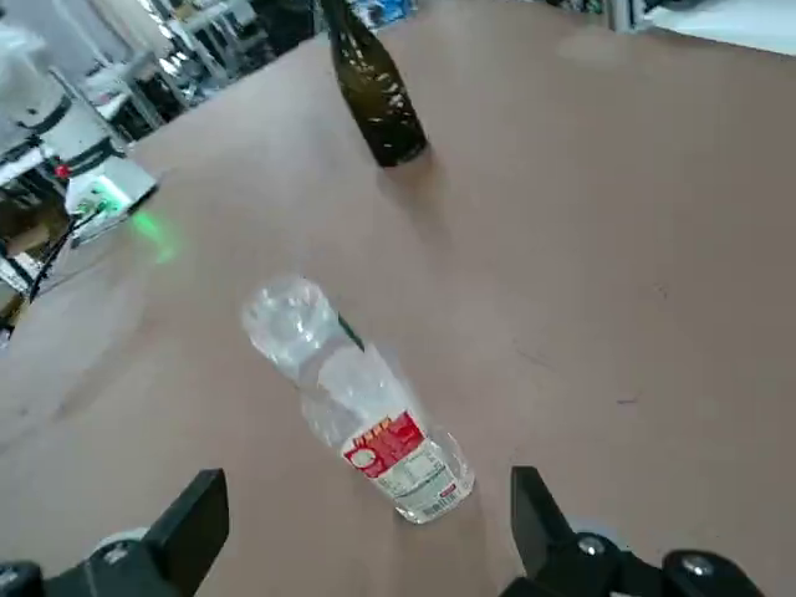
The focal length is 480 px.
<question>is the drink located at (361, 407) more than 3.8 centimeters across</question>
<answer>yes</answer>
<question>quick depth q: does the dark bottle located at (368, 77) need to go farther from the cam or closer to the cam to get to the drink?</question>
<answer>closer</answer>
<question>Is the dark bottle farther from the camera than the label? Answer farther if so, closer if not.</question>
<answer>farther</answer>
